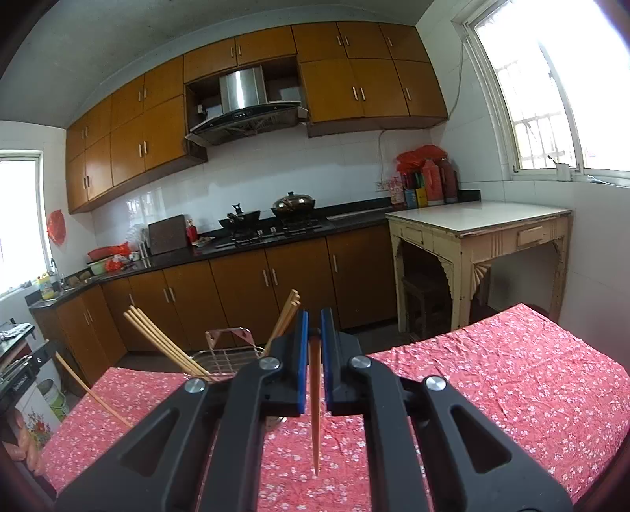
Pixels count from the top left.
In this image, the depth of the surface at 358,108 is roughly 140cm.
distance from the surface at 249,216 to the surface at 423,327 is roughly 124cm
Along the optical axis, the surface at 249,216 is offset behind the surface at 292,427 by 122cm.
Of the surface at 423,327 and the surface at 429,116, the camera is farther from the surface at 429,116.
